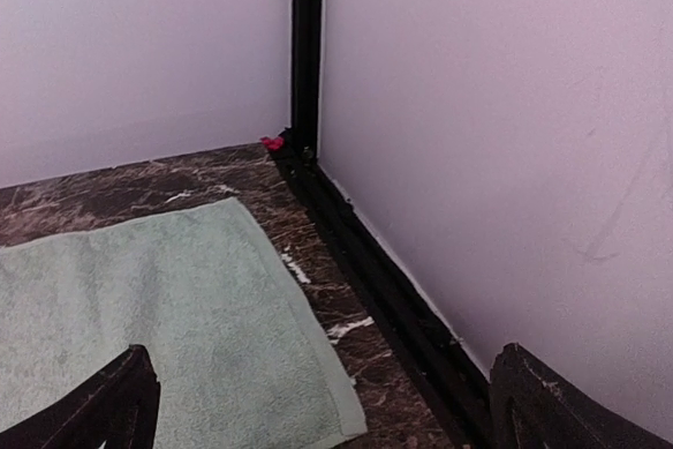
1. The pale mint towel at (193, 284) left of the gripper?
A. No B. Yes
B.
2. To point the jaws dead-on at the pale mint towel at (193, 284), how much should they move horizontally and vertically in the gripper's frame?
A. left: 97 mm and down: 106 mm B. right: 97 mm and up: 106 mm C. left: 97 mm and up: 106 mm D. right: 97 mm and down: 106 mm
A.
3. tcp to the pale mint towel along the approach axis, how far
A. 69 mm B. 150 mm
B.
